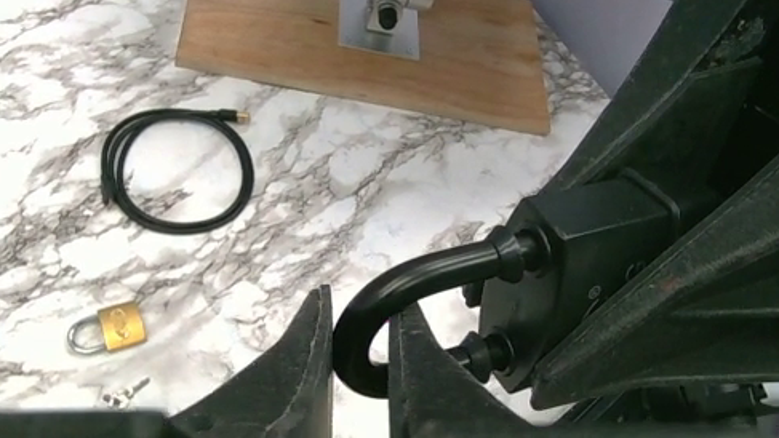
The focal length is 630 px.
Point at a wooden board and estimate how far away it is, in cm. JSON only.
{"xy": [261, 11], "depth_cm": 71.3}
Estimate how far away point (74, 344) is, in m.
0.51
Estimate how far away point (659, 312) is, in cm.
13.7
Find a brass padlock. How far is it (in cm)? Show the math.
Pixel: (123, 331)
Edge pixels: (68, 339), (141, 321)
Apparent span = √((141 - 68)² + (339 - 321)²) = 75 px
Actual span ≈ 6.0 cm
Depth = focal length · actual span / apparent span = 630 · 6.0 / 75 = 50.4 cm
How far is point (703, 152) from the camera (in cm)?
17.2
